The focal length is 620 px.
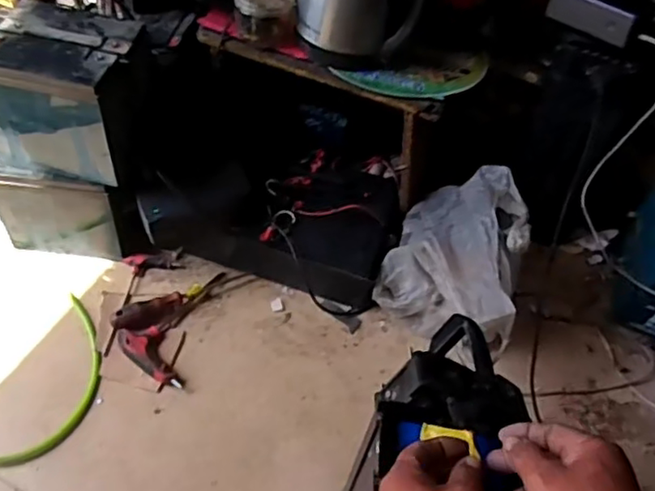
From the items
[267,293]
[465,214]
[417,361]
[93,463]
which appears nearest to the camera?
[417,361]

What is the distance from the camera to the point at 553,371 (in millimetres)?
951

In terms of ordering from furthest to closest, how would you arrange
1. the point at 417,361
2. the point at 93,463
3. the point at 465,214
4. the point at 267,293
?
the point at 267,293
the point at 465,214
the point at 93,463
the point at 417,361

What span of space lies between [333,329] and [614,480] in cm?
57.2

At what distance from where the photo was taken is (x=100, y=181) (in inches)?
34.30

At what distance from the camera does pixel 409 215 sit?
1.001m

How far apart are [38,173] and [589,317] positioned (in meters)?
0.883

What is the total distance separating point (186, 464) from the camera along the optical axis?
31.64 inches

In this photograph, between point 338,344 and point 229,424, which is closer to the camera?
point 229,424

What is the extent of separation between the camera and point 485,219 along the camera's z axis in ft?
2.760

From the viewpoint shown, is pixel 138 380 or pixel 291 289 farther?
pixel 291 289

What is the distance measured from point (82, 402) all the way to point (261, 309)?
11.32 inches

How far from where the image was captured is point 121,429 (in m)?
0.819

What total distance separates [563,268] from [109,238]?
788 mm

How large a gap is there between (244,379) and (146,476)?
18.2 centimetres

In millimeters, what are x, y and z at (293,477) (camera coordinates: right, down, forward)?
(-46, 308, 818)

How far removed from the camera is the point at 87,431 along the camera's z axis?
2.668 ft

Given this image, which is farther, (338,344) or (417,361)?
(338,344)

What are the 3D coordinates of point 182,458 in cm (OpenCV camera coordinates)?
(-19.0, 28.1, 80.8)

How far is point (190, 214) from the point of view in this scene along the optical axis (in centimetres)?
88.9

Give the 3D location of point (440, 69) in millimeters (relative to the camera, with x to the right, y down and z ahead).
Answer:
(168, -262, 922)

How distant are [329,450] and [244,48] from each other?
594 mm

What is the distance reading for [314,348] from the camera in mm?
931
